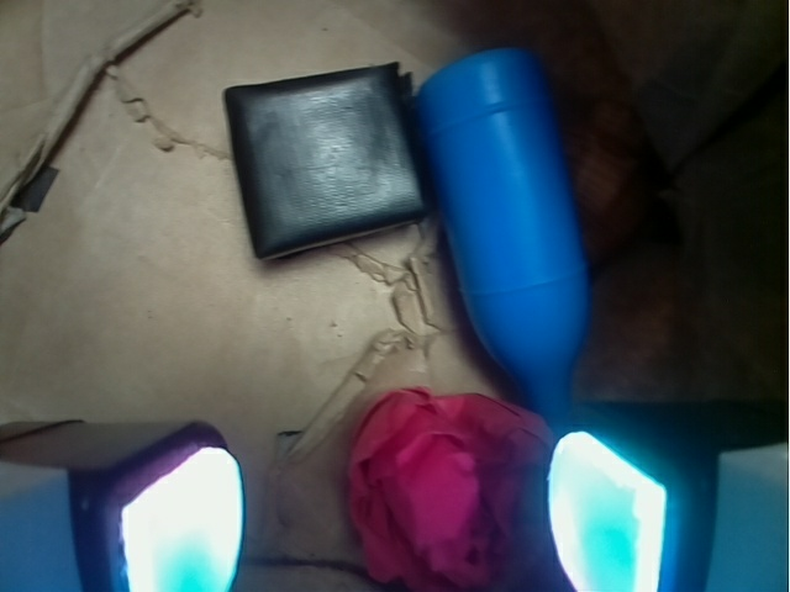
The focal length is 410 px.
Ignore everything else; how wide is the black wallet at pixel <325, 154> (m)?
0.061 metres
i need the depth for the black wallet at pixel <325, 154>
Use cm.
13.4 centimetres
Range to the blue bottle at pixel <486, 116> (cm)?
12.4 centimetres
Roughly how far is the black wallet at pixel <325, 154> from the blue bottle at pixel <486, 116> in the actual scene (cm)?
5.3 centimetres
